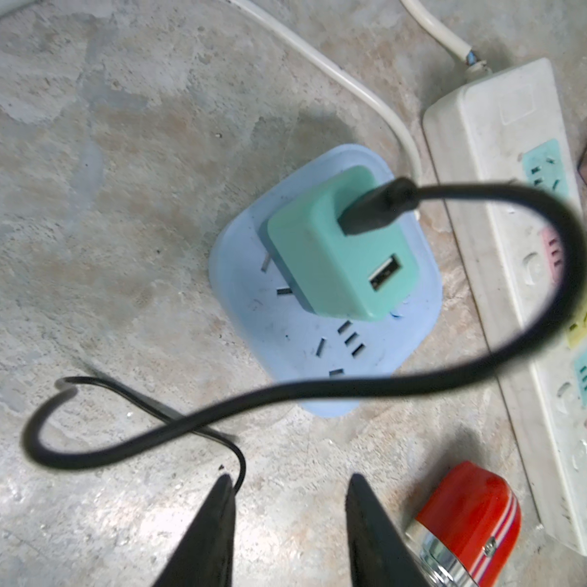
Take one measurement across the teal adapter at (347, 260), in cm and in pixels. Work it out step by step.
Real size ≈ 4.1 cm
Endpoints: (309, 190), (380, 319)
Size in the image = √((380 - 309)² + (319 - 190)²) = 147 px
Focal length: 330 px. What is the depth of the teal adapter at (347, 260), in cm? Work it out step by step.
Depth = focal length × real size / size in the image = 330 × 4.1 / 147 = 9.2 cm
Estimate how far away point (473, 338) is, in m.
0.22
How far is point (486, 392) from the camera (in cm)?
22.4
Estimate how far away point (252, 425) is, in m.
0.16
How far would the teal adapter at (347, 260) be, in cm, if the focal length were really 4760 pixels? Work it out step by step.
Depth = focal length × real size / size in the image = 4760 × 4.1 / 147 = 132.8 cm
